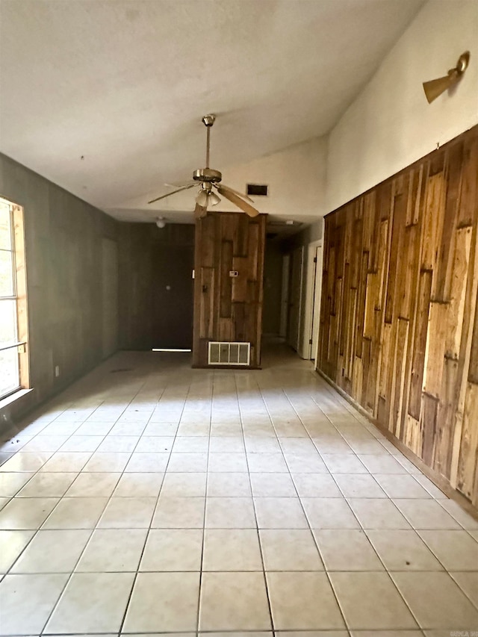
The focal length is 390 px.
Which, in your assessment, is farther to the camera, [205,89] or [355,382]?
[355,382]

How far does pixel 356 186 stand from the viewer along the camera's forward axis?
4.37 meters

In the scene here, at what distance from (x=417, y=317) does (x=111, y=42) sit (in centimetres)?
272

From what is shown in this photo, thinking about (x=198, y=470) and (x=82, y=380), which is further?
(x=82, y=380)

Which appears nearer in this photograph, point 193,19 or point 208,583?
point 208,583

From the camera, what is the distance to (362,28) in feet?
9.71

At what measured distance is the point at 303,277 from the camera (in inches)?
274

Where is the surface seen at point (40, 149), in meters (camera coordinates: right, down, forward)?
(-1.67, -1.42, 3.24)

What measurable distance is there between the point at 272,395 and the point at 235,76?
3.25 meters

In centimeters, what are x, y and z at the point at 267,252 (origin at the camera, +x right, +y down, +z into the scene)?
(65, -155, 899)

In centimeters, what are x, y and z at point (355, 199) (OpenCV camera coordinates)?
(133, -136, 438)

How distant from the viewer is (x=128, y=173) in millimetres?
4422

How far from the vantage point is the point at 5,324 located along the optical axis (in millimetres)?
3514

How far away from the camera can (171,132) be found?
3.66 metres

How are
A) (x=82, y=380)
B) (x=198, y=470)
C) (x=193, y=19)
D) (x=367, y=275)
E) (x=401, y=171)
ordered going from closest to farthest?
(x=193, y=19), (x=198, y=470), (x=401, y=171), (x=367, y=275), (x=82, y=380)

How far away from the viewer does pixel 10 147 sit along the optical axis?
10.0ft

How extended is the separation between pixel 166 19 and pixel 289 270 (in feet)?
21.2

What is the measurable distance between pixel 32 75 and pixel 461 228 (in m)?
2.77

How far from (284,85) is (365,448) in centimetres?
322

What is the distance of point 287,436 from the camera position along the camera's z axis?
339cm

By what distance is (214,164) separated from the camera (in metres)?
5.16

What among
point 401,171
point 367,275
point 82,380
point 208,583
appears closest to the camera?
point 208,583

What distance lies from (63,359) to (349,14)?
4304 mm
